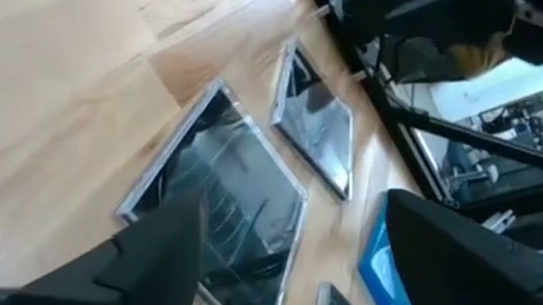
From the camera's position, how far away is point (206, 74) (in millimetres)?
317

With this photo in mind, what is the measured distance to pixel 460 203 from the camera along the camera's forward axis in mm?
722

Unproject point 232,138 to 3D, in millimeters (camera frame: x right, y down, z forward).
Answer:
(-30, -11, 319)

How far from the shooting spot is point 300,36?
0.499 meters

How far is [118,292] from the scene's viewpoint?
0.058m

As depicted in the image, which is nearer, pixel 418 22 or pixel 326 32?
pixel 418 22

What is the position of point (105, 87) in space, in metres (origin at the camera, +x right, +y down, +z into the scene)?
(-0.094, -0.037, 0.235)

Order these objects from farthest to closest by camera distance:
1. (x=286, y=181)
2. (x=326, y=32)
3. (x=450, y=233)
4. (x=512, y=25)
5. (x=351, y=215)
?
1. (x=326, y=32)
2. (x=351, y=215)
3. (x=286, y=181)
4. (x=512, y=25)
5. (x=450, y=233)

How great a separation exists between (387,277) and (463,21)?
0.271m

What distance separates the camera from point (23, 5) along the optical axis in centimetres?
20.8

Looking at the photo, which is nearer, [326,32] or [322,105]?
[322,105]

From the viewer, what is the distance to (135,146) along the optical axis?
0.784 feet

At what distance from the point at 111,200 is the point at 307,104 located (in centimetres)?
26.8

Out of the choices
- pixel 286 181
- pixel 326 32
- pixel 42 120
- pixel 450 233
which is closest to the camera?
pixel 450 233

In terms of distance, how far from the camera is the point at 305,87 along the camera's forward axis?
45.5 cm

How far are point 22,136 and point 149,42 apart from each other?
116 millimetres

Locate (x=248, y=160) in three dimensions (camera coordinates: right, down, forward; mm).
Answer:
(-18, 6, 327)

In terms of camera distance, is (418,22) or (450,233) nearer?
(450,233)

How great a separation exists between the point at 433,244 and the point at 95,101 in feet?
0.645

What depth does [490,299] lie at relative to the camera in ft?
0.225

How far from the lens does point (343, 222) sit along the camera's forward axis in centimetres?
42.7

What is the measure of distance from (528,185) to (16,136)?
0.717 meters

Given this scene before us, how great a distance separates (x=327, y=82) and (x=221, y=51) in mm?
204
